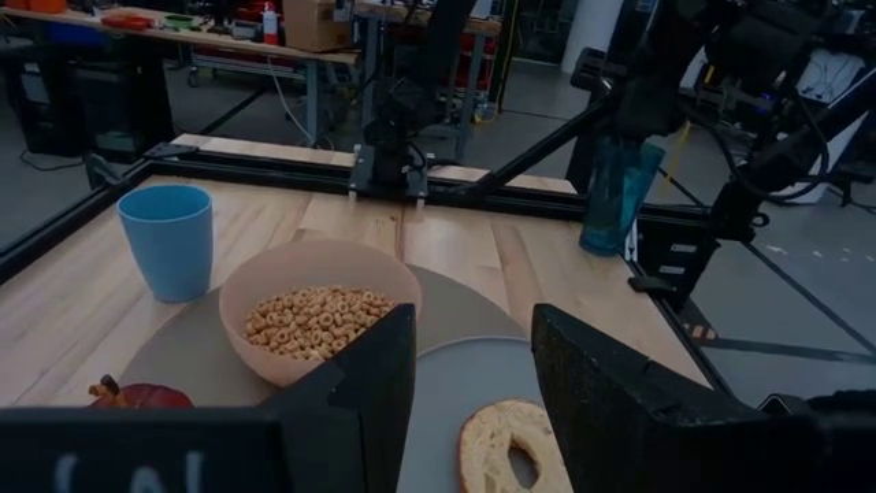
Question: Relative to where the hand is now, is the bowl @ [305, 264] left or right? Answer in a sentence.
Answer: To grasp the bowl @ [305, 264], the jaws have to slide left.

Question: From where the fingers are now, what move reaches the bagel @ [509, 423]? Give all three directions. Answer in a sentence.
Answer: Getting the fingertips onto the bagel @ [509, 423] requires moving 4.5 centimeters right, 19.8 centimeters down and 19.3 centimeters forward.

Question: Distance the end effector must still advance to come level with the bowl @ [305, 264]? Answer in a sentence.
Answer: Along the tool axis, the bowl @ [305, 264] sits beyond the tool tip by 32.9 centimeters.

